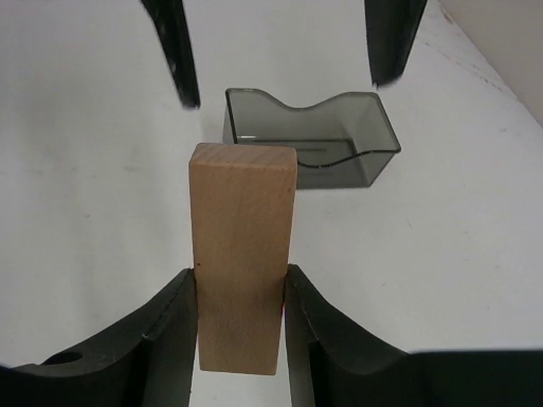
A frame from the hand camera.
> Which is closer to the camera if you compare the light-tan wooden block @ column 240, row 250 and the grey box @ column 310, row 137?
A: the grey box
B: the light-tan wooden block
B
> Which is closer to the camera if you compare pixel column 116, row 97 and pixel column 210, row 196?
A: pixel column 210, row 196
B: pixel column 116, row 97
A
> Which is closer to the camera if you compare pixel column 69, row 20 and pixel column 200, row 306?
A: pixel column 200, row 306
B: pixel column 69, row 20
A
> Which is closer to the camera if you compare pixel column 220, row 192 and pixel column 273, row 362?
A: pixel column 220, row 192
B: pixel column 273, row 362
A
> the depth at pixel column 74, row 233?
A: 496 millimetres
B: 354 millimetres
B
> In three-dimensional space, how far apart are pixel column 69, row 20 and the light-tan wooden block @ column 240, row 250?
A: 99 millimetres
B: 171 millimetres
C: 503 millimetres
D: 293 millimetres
C
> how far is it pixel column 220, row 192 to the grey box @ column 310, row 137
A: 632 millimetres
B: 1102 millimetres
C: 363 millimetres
C
